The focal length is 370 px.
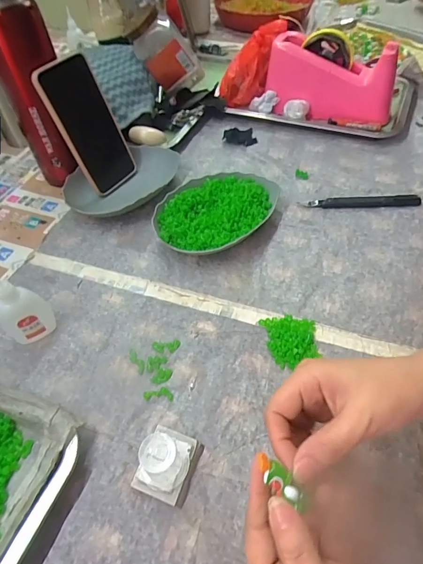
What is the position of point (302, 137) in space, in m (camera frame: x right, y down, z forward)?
(0.145, -0.229, 0.581)

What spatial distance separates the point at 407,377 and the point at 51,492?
0.274 metres

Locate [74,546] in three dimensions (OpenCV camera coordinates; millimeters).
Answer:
(-101, 195, 271)

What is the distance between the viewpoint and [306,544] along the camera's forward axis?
196 millimetres

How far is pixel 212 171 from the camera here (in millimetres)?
545

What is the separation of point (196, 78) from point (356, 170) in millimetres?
318

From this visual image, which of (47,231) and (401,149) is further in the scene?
(401,149)

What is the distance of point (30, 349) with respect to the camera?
1.234ft

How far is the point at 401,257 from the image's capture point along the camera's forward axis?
1.370 ft

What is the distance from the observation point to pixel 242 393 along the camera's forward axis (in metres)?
0.334

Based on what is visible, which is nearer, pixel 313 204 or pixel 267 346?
pixel 267 346

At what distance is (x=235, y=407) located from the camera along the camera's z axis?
0.328m

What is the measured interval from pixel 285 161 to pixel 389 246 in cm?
20.8

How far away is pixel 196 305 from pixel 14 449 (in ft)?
0.689

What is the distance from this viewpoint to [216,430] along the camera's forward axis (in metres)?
0.317

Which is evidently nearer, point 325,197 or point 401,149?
point 325,197

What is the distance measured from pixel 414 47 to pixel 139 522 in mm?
931

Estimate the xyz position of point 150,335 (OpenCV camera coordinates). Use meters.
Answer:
(-0.062, 0.055, 0.376)

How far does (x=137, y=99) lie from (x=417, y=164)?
434mm

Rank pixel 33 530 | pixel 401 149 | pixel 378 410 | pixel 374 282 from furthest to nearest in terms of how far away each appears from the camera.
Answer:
pixel 401 149, pixel 374 282, pixel 33 530, pixel 378 410

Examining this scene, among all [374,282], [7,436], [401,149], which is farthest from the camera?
[401,149]

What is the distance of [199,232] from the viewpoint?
1.425 feet

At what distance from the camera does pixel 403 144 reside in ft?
1.796
